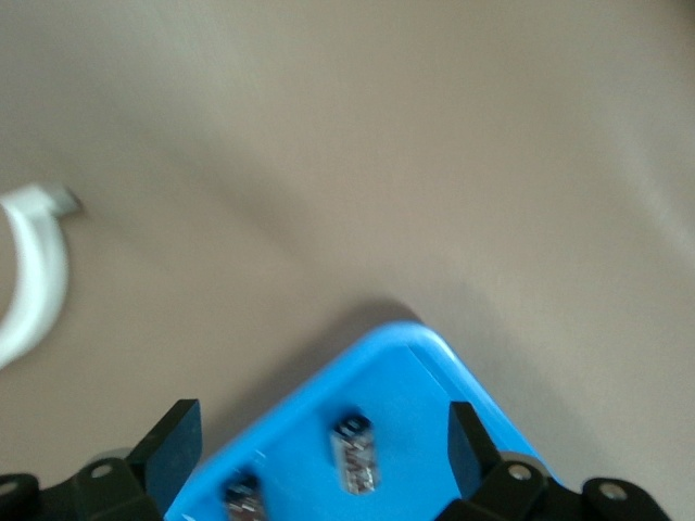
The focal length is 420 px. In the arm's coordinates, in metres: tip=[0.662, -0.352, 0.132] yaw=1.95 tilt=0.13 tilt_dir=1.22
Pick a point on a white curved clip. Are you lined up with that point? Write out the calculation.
White curved clip: pixel (35, 206)
Spot straight below the gripper: (317, 320)
Offset right in the picture ≈ -0.166 m
Offset up in the picture ≈ 0.086 m
Picture right, in the arm's axes = (cos(yaw), sin(yaw)) = (cos(1.95), sin(1.95)) = (-0.370, 0.929)
Picture up, in the arm's axes = (-sin(yaw), cos(yaw)) = (-0.929, -0.370)
Move = offset right · picture right + offset up · picture up = -0.166 · (-0.370, 0.929) + 0.086 · (-0.929, -0.370) = (-0.018, -0.186) m
New position = tip + move = (0.662, -0.352) + (-0.018, -0.186) = (0.644, -0.538) m
Distance to move = √((-0.018)² + (-0.186)²) = 0.187 m
Lined up (within 0.02 m)? 0.187 ≥ 0.02, so no
